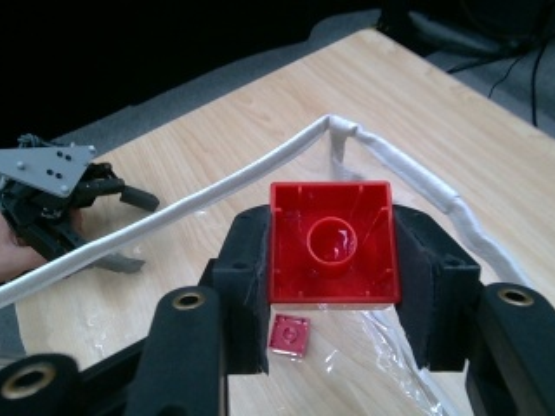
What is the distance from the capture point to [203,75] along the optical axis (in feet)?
4.621

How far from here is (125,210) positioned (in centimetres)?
45.6

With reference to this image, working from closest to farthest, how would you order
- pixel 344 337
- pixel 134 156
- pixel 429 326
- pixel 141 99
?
pixel 429 326
pixel 344 337
pixel 134 156
pixel 141 99

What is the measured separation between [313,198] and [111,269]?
0.333 metres

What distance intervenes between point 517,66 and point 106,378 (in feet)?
6.086

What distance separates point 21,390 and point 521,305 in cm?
7.9

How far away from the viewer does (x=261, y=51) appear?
1459 millimetres

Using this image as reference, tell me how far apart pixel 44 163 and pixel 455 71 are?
161.6 cm

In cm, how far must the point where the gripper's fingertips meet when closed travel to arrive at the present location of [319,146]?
37.2

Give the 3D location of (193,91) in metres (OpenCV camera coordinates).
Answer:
(-0.297, -0.417, 1.357)

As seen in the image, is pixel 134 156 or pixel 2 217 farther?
pixel 134 156

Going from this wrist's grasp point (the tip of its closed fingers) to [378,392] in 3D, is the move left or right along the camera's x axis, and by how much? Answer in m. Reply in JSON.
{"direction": "right", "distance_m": 0.068}

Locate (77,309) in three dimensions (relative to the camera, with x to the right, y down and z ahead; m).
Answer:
(-0.202, 0.103, 0.389)

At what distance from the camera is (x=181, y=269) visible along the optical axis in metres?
0.397

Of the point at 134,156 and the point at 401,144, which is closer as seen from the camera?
the point at 401,144

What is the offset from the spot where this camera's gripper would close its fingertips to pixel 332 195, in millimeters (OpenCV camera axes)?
(0, -12, -11)

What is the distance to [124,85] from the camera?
4.188 ft

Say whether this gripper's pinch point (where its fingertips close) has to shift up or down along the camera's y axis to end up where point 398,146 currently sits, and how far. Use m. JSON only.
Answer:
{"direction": "up", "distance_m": 0.084}

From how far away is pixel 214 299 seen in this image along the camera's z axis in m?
0.069

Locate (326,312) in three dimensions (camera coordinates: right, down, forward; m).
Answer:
(0.046, 0.097, 0.346)

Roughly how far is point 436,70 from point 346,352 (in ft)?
1.371

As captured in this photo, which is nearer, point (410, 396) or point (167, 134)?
point (410, 396)

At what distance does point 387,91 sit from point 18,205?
0.449m

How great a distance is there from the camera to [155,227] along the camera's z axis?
0.175 meters

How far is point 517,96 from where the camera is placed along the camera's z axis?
4.572ft

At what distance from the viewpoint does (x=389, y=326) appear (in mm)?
329

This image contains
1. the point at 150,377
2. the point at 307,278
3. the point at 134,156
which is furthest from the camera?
the point at 134,156
